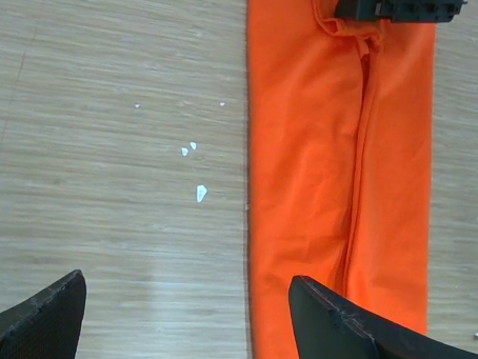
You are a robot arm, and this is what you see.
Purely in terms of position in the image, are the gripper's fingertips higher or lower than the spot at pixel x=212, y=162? lower
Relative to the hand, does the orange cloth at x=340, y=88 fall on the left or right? right
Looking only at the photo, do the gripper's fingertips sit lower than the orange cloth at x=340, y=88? yes
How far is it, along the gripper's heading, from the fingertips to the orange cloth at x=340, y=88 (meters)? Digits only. 0.298
